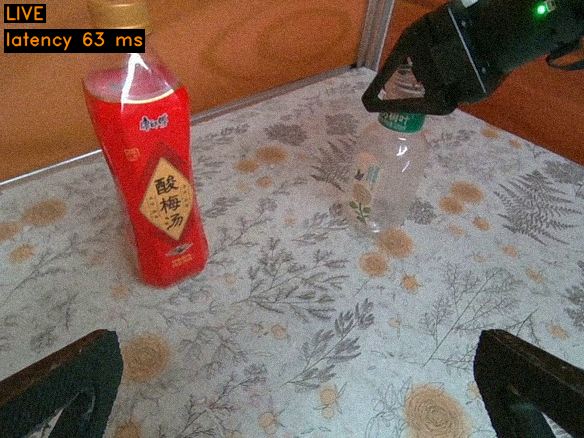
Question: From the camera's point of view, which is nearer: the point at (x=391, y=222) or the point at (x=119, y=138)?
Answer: Going with the point at (x=119, y=138).

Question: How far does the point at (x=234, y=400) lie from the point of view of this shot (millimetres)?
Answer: Looks like 261 mm.

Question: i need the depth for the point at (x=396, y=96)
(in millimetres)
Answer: 301 mm.

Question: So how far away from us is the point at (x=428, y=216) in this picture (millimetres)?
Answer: That's 422 mm.

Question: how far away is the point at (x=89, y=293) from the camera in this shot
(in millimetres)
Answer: Close to 312 mm.

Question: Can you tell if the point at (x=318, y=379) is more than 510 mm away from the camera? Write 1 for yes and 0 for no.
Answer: 0

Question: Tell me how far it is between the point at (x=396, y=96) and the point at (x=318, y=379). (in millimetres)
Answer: 232 mm or so.

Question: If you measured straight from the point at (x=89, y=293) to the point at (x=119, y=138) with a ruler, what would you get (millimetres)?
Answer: Estimated: 164 mm.

